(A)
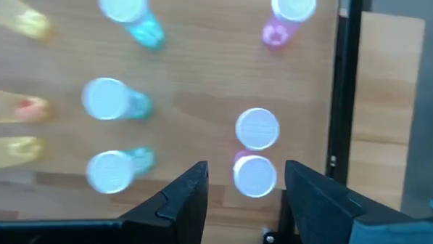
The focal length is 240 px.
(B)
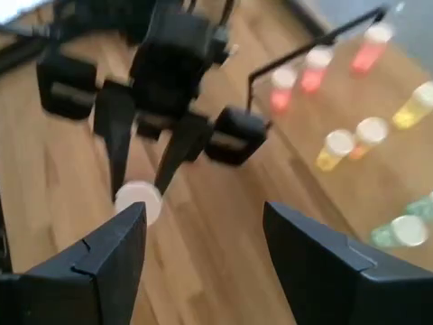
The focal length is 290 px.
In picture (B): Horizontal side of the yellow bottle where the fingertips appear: left
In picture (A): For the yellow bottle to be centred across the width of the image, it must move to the right.
